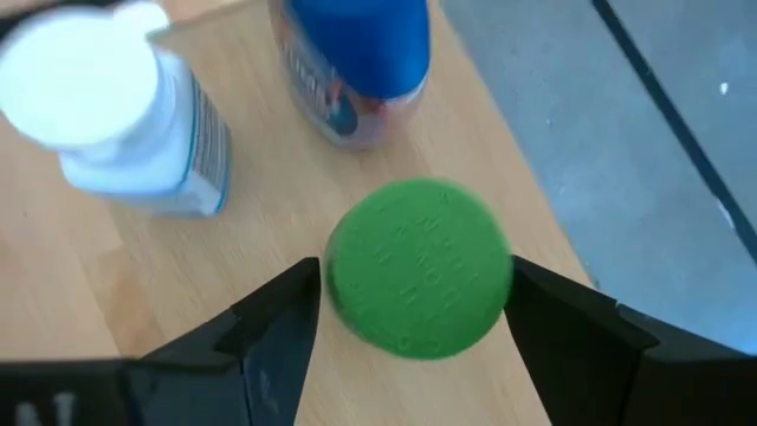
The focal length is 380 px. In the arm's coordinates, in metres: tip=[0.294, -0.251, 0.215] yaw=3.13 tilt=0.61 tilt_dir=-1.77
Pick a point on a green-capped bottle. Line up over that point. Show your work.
Green-capped bottle: at (416, 284)
Going straight down, the gripper lands at: (413, 275)
Gap right in the picture ≈ -0.004 m
Gap up in the picture ≈ -0.003 m
Picture right, in the arm's axes = (cos(yaw), sin(yaw)) = (cos(3.13), sin(3.13)) = (-1.000, 0.012)
Picture up, in the arm's axes = (-sin(yaw), cos(yaw)) = (-0.012, -1.000)
Move = gap right × picture right + gap up × picture up = -0.004 × (-1.000, 0.012) + (-0.003) × (-0.012, -1.000) = (0.004, 0.003) m
Goal = tip + move = (0.294, -0.251) + (0.004, 0.003) = (0.298, -0.248) m
Length of the move = √(0.004² + 0.003²) = 0.005 m
Lined up before the move (within 0.02 m)? 0.005 < 0.02, so yes
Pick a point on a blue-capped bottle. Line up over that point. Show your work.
Blue-capped bottle: at (349, 65)
Going straight down, the gripper lands at: (413, 275)
Gap right in the picture ≈ -0.020 m
Gap up in the picture ≈ 0.066 m
Picture right, in the arm's axes = (cos(yaw), sin(yaw)) = (cos(3.13), sin(3.13)) = (-1.000, 0.012)
Picture up, in the arm's axes = (-sin(yaw), cos(yaw)) = (-0.012, -1.000)
Move = gap right × picture right + gap up × picture up = -0.020 × (-1.000, 0.012) + 0.066 × (-0.012, -1.000) = (0.019, -0.066) m
Goal = tip + move = (0.294, -0.251) + (0.019, -0.066) = (0.313, -0.317) m
Length of the move = √(0.019² + (-0.066)²) = 0.069 m
Lined up before the move (within 0.02 m)? 0.069 ≥ 0.02, so no
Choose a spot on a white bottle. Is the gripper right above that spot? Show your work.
White bottle: at (130, 107)
Going straight down, the gripper lands at: (413, 275)
Gap right in the picture ≈ -0.077 m
Gap up in the picture ≈ 0.042 m
Picture right, in the arm's axes = (cos(yaw), sin(yaw)) = (cos(3.13), sin(3.13)) = (-1.000, 0.012)
Picture up, in the arm's axes = (-sin(yaw), cos(yaw)) = (-0.012, -1.000)
Move = gap right × picture right + gap up × picture up = -0.077 × (-1.000, 0.012) + 0.042 × (-0.012, -1.000) = (0.076, -0.043) m
Goal = tip + move = (0.294, -0.251) + (0.076, -0.043) = (0.370, -0.294) m
Length of the move = √(0.076² + (-0.043)²) = 0.087 m
Lined up (within 0.02 m)? 0.087 ≥ 0.02, so no
